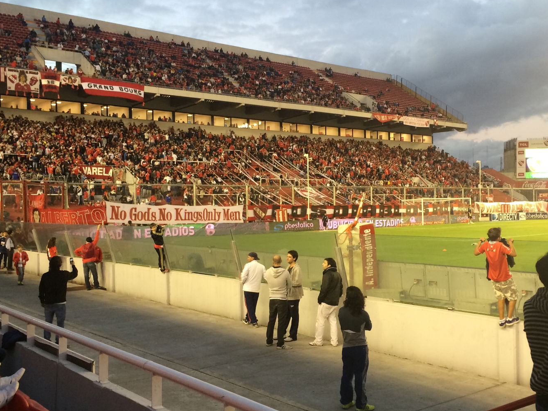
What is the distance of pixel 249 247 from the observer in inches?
563

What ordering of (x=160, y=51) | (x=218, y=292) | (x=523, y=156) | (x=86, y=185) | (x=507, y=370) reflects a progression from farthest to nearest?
(x=523, y=156), (x=160, y=51), (x=86, y=185), (x=218, y=292), (x=507, y=370)

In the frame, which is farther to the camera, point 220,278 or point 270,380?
point 220,278

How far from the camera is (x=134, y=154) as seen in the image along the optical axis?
4546 cm

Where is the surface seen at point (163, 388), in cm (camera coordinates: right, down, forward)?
(-157, 261, 825)

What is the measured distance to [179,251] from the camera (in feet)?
50.8

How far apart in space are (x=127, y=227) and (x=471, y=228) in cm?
2998

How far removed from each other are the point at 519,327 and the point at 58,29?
54.5 meters

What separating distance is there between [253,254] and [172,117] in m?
46.8

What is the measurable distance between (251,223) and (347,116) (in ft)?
112

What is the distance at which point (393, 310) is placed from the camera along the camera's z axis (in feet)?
33.4

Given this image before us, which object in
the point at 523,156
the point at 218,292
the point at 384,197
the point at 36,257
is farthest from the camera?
the point at 523,156

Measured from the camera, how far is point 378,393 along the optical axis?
26.3ft

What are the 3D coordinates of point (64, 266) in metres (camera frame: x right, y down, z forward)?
(-7.44, 2.17, 20.82)

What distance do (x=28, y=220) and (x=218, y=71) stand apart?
126 feet

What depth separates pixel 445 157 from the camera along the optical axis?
2942 inches

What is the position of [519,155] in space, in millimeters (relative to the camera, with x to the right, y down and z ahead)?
(32482, -6679, 74282)

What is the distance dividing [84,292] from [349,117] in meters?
54.3

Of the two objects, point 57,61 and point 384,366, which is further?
point 57,61

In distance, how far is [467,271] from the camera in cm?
922

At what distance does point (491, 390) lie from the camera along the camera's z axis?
8039mm

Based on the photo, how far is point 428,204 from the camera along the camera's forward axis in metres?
49.4
